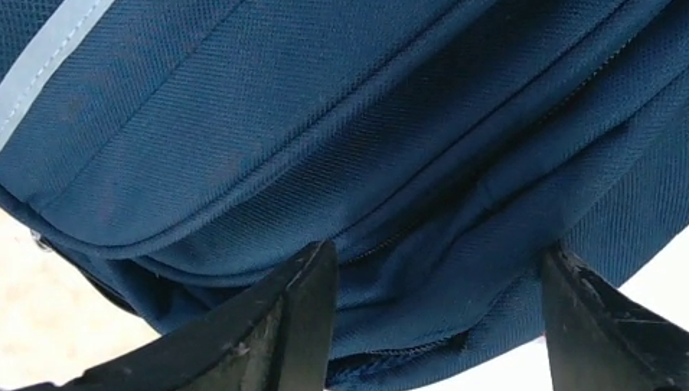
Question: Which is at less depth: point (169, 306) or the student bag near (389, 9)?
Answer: Pretty sure it's the student bag near (389, 9).

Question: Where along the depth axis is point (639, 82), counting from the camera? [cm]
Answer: It's 12.0 centimeters away.

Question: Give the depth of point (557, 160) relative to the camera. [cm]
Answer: 13.1 centimeters, roughly.

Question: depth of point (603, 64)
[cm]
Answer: I'd say 12.3 centimeters.

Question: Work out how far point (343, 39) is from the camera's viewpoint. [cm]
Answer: The camera is 12.6 centimeters from point (343, 39).

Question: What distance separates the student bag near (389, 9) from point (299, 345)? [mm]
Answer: The distance is about 65 millimeters.

